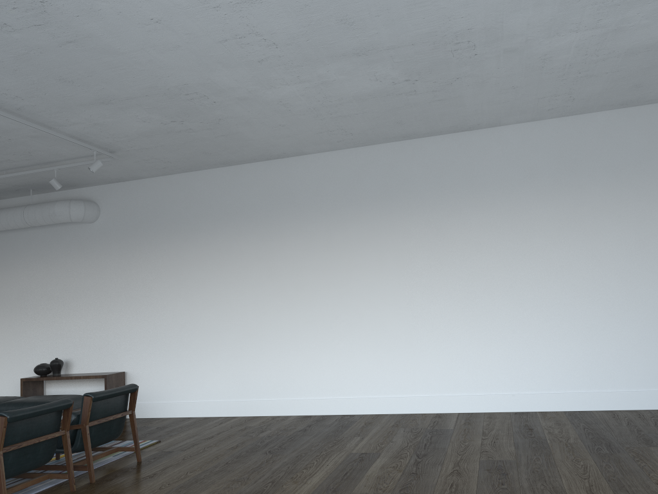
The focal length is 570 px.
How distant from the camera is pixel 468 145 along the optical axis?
6.68 m

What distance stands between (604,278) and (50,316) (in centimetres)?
725

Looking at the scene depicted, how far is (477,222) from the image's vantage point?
6.58 metres

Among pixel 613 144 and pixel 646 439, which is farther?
pixel 613 144

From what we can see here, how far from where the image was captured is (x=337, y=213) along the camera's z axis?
706 centimetres

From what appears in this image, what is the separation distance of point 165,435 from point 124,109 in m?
3.47

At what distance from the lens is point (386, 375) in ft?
22.0

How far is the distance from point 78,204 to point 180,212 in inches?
56.7

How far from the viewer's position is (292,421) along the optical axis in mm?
6576

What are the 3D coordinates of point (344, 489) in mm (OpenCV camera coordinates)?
(104, 1671, 3936)

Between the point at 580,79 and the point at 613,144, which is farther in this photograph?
the point at 613,144

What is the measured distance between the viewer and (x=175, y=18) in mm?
3804

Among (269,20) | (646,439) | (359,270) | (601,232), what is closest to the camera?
(269,20)

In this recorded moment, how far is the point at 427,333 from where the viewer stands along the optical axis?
6616 millimetres

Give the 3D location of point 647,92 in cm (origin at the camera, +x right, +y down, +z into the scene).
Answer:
(324, -157, 580)

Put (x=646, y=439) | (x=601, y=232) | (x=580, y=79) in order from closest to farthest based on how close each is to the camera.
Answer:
(x=646, y=439) < (x=580, y=79) < (x=601, y=232)

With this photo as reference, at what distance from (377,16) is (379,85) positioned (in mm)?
1223

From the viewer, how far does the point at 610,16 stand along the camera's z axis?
4168 millimetres

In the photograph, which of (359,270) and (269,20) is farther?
(359,270)

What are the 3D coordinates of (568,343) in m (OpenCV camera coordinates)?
(2.60, 1.04, 6.18)

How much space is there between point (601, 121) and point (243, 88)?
397 centimetres

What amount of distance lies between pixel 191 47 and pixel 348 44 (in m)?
1.18

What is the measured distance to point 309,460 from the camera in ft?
15.7
